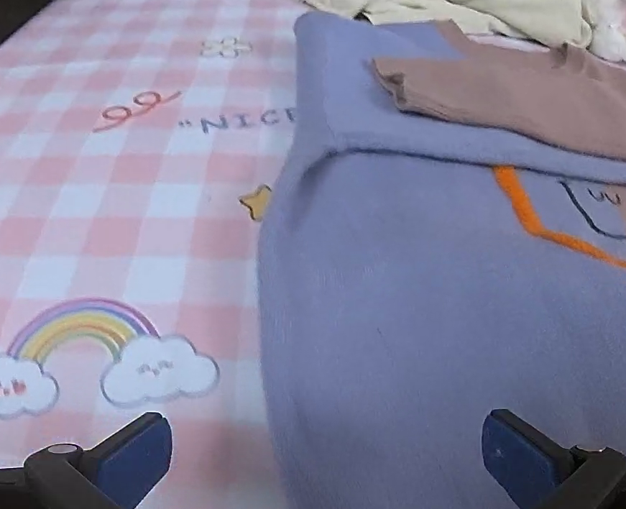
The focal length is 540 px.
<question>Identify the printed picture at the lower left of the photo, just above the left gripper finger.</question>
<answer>It is a rainbow with a smiling cloud at each end.</answer>
<question>Tell me the distance from the viewpoint to the checked table near x=54, y=194. In m, please. A rough figure will do.</question>
<answer>I'd estimate 0.26 m.</answer>
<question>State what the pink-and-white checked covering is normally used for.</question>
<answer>It is normally used to cover and protect a surface while decorating it.</answer>
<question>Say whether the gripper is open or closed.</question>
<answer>It is open.</answer>
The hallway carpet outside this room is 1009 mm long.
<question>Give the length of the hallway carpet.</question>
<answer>1009 mm</answer>
<question>Report the depth value at point x=134, y=254. In m, please. A rough figure will do.</question>
<answer>Estimated at 0.24 m.</answer>
<question>Need to know the nearer one: point x=231, y=1 or point x=466, y=322.</question>
<answer>Point x=466, y=322, by the look of it.</answer>
<question>What depth would a depth sensor at the camera report for point x=319, y=139? In m, please. A rough figure will do.</question>
<answer>I'd say 0.28 m.</answer>
